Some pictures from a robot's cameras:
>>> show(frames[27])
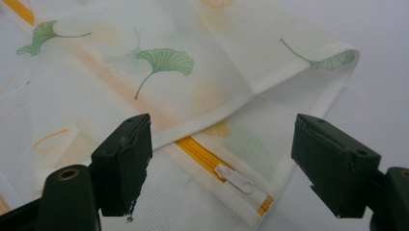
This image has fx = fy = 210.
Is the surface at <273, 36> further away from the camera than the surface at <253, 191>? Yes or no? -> yes
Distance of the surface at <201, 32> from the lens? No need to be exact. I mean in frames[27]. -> 21 centimetres
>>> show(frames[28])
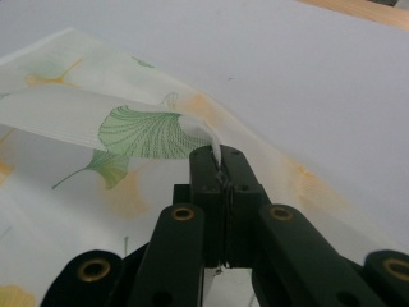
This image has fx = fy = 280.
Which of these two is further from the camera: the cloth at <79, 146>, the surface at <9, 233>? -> the cloth at <79, 146>
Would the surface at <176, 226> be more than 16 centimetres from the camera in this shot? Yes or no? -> no
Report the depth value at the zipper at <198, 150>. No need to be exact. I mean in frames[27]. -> 14 centimetres
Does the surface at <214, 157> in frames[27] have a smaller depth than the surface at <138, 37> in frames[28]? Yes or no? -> yes
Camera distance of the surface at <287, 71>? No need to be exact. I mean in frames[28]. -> 25 centimetres
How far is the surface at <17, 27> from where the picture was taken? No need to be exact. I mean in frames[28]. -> 32 centimetres
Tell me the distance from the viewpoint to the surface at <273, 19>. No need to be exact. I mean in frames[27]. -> 23 centimetres
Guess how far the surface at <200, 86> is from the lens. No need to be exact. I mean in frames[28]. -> 25 centimetres
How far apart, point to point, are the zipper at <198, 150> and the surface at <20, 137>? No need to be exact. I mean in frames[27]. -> 13 centimetres
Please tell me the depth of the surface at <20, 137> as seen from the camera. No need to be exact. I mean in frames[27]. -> 15 centimetres
